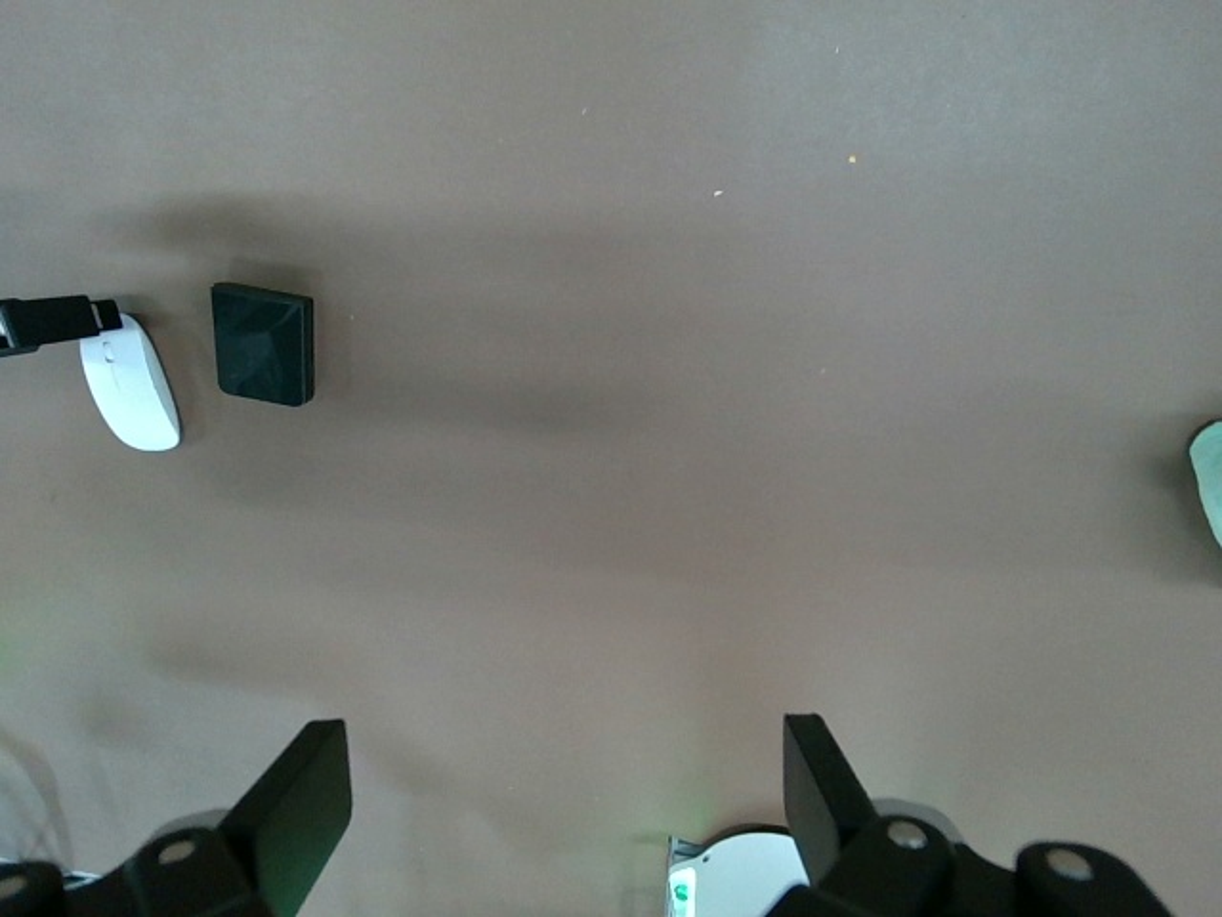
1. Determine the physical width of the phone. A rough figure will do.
About 8 cm
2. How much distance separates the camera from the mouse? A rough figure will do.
About 57 cm
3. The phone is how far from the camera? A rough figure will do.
About 54 cm
